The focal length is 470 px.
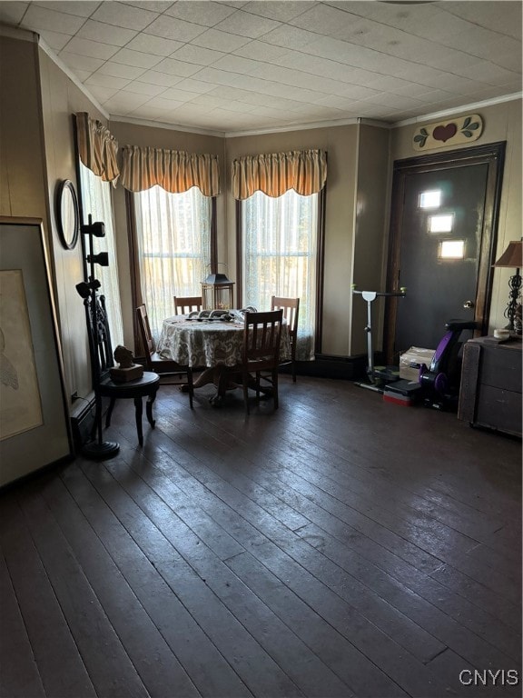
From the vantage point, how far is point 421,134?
4.68m

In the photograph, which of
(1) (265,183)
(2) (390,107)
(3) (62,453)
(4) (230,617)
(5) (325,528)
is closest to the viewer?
(4) (230,617)

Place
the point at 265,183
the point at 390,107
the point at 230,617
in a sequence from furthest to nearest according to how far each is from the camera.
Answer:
the point at 265,183 > the point at 390,107 > the point at 230,617

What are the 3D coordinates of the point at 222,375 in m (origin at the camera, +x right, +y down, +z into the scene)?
(-0.36, 0.25, 4.37)

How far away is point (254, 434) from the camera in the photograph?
3.69m

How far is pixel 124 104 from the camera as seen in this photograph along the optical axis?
4.36m

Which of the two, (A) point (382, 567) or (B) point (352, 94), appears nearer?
(A) point (382, 567)

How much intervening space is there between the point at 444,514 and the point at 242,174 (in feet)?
13.5

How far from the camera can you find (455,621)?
1.86 metres

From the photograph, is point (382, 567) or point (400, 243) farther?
point (400, 243)

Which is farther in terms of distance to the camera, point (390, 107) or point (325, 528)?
point (390, 107)

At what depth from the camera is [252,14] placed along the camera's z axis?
261 centimetres

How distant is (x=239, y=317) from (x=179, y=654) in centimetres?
329

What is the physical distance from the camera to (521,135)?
3.96m

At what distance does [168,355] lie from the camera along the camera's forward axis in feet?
14.1

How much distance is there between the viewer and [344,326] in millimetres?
5191

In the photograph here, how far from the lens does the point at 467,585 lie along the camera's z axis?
205 cm

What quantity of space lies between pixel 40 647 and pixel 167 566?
0.58m

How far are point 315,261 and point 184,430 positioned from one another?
8.17ft

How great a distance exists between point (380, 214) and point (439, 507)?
11.1 feet

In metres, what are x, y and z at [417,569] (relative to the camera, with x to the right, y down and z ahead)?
(0.71, 1.00, 2.15)

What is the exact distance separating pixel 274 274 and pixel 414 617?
4.09 m

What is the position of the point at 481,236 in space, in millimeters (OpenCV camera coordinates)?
(2026, -1032, 4355)
